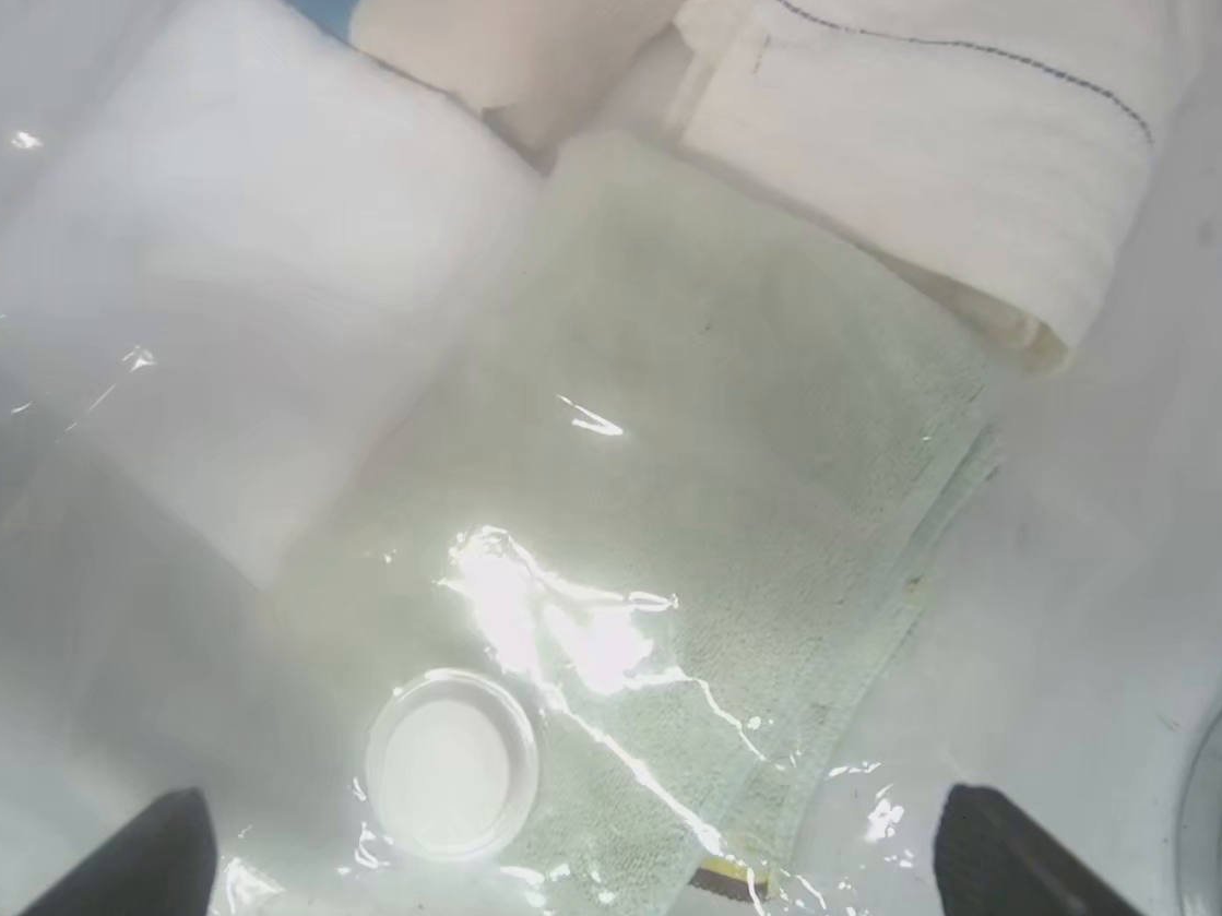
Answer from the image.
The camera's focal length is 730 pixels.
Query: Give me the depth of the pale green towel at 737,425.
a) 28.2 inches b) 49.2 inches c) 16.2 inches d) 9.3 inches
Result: d
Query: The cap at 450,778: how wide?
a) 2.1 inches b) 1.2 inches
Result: a
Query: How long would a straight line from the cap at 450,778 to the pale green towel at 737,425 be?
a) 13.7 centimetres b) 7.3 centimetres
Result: a
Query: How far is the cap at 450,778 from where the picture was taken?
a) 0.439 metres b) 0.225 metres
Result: b
